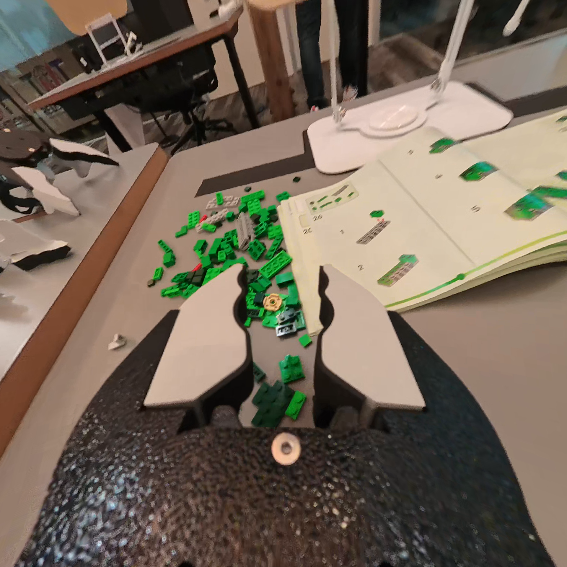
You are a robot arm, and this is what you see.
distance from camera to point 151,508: 4 cm
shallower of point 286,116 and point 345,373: Point 345,373
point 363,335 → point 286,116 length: 255 cm
